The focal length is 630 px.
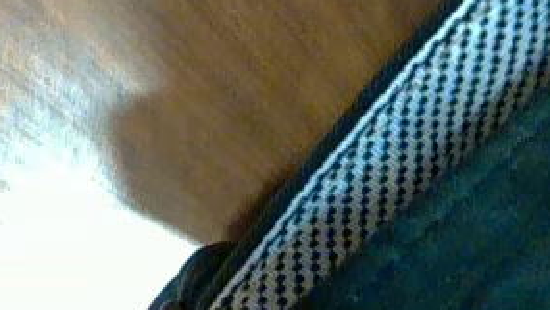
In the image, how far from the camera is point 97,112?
3.97 inches

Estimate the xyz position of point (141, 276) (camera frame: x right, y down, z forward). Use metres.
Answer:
(-0.028, 0.025, 0.129)

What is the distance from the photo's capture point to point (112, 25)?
0.300 ft

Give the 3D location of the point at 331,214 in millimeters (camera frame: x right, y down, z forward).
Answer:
(10, 10, 112)

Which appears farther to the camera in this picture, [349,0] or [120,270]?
[120,270]

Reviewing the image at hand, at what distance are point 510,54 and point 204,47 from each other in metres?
0.053

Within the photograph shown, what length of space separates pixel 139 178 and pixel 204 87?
0.87 inches

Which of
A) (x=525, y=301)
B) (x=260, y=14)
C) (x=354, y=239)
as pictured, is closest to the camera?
(x=260, y=14)

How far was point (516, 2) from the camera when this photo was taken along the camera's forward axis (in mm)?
105

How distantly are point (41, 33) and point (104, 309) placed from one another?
0.067 m

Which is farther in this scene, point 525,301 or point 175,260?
point 525,301

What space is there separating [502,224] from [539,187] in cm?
1.1

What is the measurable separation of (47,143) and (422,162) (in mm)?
67

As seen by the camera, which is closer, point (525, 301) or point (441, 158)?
point (441, 158)

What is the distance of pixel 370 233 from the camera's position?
12.0 centimetres

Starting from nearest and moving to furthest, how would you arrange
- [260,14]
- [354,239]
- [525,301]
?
1. [260,14]
2. [354,239]
3. [525,301]

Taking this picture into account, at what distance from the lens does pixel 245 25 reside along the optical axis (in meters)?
0.098

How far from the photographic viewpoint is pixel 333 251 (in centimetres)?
11.6

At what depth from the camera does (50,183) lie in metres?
0.108

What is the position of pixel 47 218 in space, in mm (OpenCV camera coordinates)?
(-42, 12, 113)

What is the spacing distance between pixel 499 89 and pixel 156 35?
0.204 feet

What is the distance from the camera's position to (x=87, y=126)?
0.335 feet

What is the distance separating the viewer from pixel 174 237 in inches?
4.90
